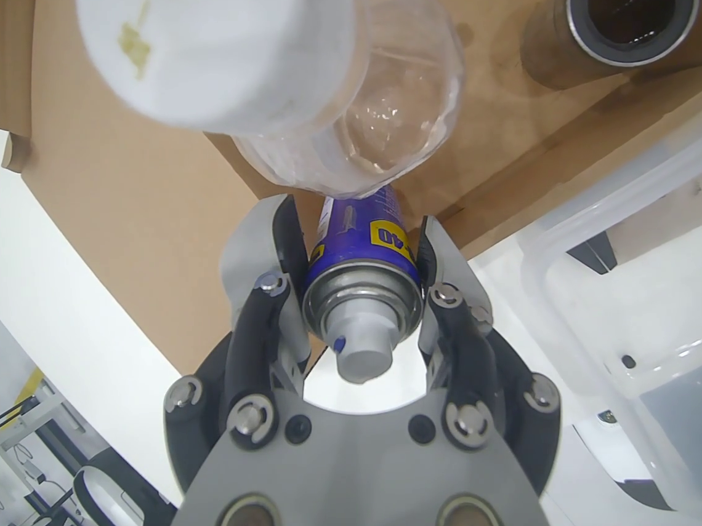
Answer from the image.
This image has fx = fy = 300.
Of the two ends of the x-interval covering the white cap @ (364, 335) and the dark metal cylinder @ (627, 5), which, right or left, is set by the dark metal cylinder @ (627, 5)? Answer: Right
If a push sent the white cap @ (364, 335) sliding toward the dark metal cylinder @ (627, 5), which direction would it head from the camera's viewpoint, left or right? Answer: Right
